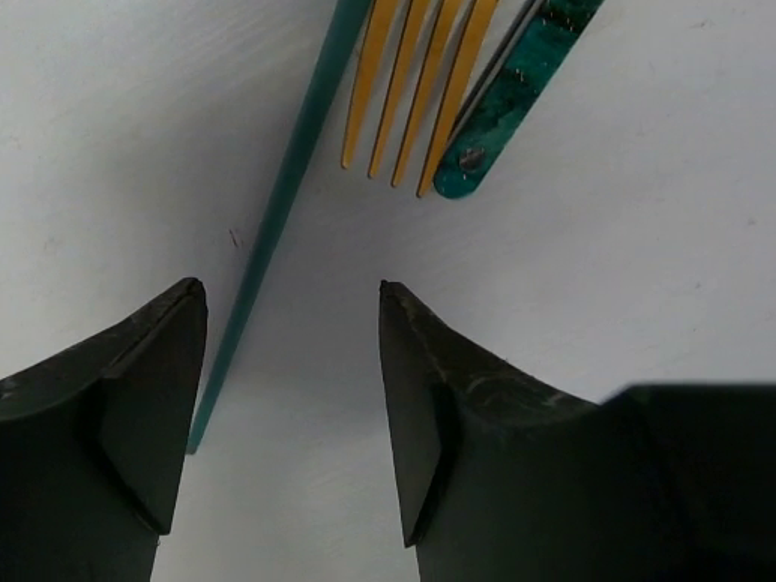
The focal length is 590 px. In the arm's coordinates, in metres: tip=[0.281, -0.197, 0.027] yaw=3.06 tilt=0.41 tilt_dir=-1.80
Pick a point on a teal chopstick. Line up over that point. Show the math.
Teal chopstick: at (293, 162)
Spot straight below the gripper: (288, 262)
Error right in the image ≈ 0.002 m
Error up in the image ≈ 0.029 m
Image right, in the arm's axes = (cos(yaw), sin(yaw)) = (cos(3.06), sin(3.06)) = (-0.997, 0.082)
Image up, in the arm's axes = (-sin(yaw), cos(yaw)) = (-0.082, -0.997)
Move = error right * image right + error up * image up = 0.002 * (-0.997, 0.082) + 0.029 * (-0.082, -0.997) = (-0.004, -0.029) m
Target = tip + move = (0.281, -0.197) + (-0.004, -0.029) = (0.277, -0.226) m
Length of the move = sqrt((-0.004)^2 + (-0.029)^2) = 0.029 m
Already lined up (within 0.02 m)? 0.029 >= 0.02, so no
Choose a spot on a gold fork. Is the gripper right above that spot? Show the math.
Gold fork: at (436, 27)
Spot straight below the gripper: (288, 262)
Error right in the image ≈ 0.033 m
Error up in the image ≈ 0.063 m
Image right, in the arm's axes = (cos(yaw), sin(yaw)) = (cos(3.06), sin(3.06)) = (-0.997, 0.082)
Image up, in the arm's axes = (-sin(yaw), cos(yaw)) = (-0.082, -0.997)
Move = error right * image right + error up * image up = 0.033 * (-0.997, 0.082) + 0.063 * (-0.082, -0.997) = (-0.038, -0.060) m
Target = tip + move = (0.281, -0.197) + (-0.038, -0.060) = (0.243, -0.257) m
Length of the move = sqrt((-0.038)^2 + (-0.060)^2) = 0.071 m
Lined up (within 0.02 m)? 0.071 >= 0.02, so no
